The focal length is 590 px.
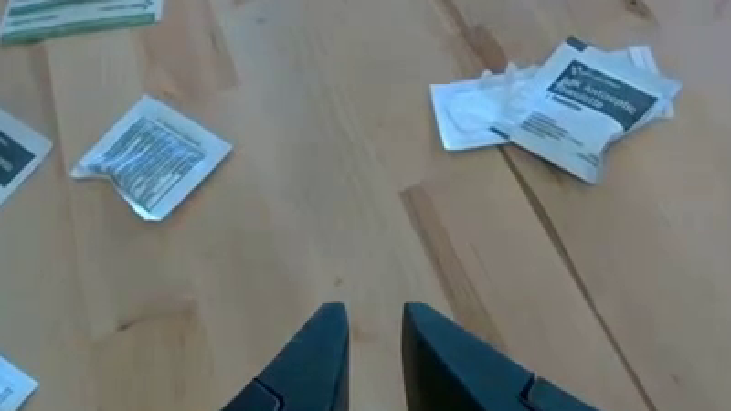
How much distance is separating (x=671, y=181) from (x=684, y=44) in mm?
66

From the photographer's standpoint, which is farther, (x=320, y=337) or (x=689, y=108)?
(x=689, y=108)

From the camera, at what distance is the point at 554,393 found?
0.236ft

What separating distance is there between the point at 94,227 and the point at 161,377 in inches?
2.91

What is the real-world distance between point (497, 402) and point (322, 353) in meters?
0.025

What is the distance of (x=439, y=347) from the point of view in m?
0.086

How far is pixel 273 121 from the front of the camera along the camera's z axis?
25.9 centimetres

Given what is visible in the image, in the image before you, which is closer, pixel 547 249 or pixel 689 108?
pixel 547 249

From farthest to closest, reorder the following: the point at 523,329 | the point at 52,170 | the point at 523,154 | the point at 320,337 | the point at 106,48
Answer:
1. the point at 106,48
2. the point at 52,170
3. the point at 523,154
4. the point at 523,329
5. the point at 320,337

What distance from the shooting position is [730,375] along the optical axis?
19.4cm

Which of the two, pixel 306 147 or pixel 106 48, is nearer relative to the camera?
pixel 306 147

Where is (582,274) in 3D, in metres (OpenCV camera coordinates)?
(0.076, 0.025, 0.214)

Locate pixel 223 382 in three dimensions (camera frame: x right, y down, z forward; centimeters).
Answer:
(-5.1, 6.3, 20.8)

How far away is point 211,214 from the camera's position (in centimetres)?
24.1

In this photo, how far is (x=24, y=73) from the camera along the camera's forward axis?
0.946ft

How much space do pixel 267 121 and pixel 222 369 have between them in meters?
0.108

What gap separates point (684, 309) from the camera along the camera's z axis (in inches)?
8.06

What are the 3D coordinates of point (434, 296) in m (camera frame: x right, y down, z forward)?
(0.024, 0.033, 0.215)

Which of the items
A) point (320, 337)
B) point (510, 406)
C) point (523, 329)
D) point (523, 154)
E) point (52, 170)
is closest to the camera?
point (510, 406)

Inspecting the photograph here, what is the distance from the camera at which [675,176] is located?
0.227 metres

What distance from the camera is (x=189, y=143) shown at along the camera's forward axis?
10.10 inches

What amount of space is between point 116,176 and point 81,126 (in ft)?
0.129

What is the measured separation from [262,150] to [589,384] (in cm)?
15.3
